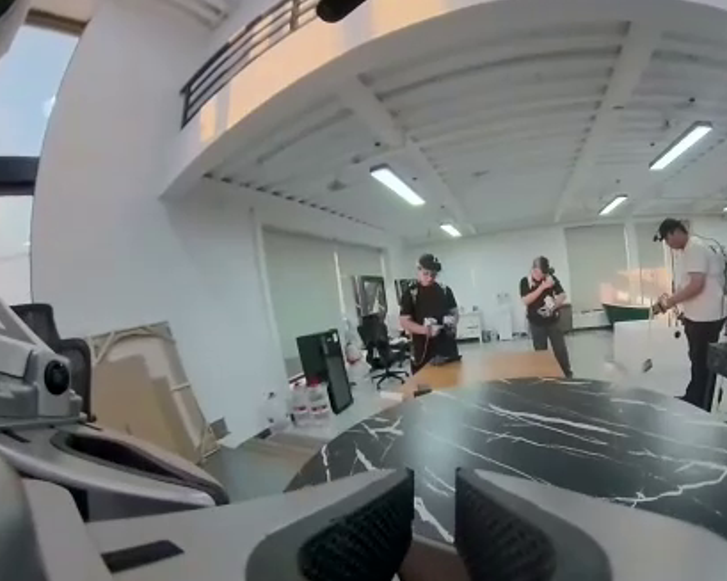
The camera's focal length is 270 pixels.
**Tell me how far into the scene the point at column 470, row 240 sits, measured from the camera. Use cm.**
Approximately 506.4 centimeters.

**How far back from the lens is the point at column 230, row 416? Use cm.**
That's 266.0 centimeters.

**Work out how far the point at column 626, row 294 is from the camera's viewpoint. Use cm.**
The point at column 626, row 294 sits about 385.2 centimeters away.

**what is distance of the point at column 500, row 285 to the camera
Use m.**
4.854 meters or so.

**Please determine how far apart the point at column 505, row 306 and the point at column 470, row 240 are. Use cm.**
Approximately 151.5 centimeters.

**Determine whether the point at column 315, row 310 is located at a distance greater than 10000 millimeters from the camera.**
No.

